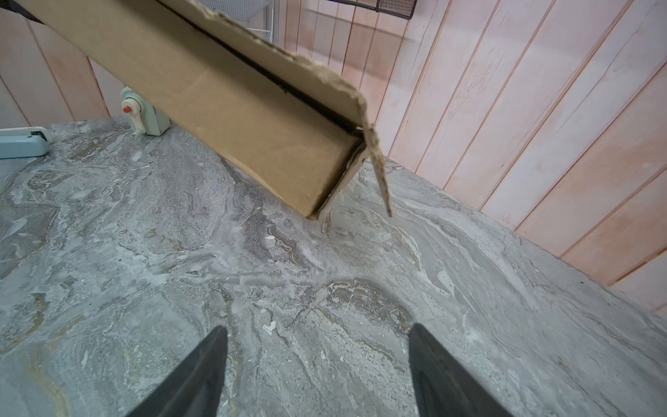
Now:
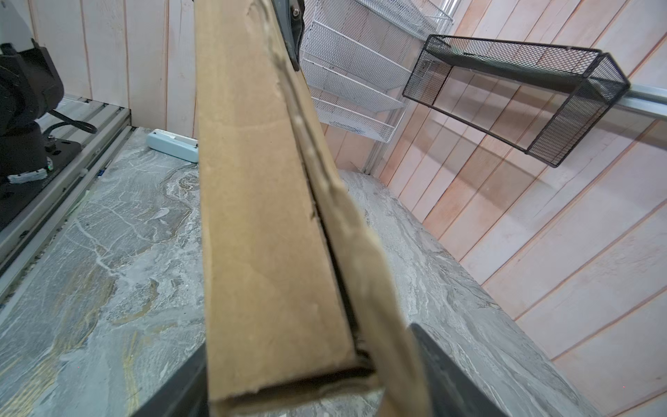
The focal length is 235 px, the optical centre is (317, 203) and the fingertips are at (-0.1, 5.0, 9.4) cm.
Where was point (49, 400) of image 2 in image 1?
out of view
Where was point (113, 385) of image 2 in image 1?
[28, 397]
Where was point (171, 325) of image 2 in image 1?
[77, 320]
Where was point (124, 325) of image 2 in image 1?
[17, 347]
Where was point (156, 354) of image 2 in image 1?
[70, 351]
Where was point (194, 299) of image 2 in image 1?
[96, 287]
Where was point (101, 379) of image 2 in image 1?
[11, 400]
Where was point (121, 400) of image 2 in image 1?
[43, 403]
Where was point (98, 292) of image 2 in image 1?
out of view
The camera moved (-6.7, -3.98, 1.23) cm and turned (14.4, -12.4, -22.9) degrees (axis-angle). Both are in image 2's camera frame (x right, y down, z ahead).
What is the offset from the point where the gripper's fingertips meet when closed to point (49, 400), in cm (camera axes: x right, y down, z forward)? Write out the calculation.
In image 1: out of view, so can't triangulate
Depth ≈ 17.2 cm
Right of the camera ≈ -19.7 cm
Down from the camera ≈ 13.6 cm
Offset = (right, down, depth) − fingertips = (-19.7, 13.6, 17.2) − (-0.1, 5.0, 9.4) = (-19.6, 8.6, 7.8) cm
Between the fingers? no
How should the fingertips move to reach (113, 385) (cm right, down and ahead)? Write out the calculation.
In image 1: (28, 397)
Lens distortion: small, but non-square pixels can throw off triangulation
Depth ≈ 19.0 cm
Right of the camera ≈ -16.5 cm
Down from the camera ≈ 13.9 cm
Offset = (right, down, depth) − fingertips = (-16.5, 13.9, 19.0) − (-0.1, 5.0, 9.4) = (-16.4, 8.9, 9.6) cm
Between the fingers? no
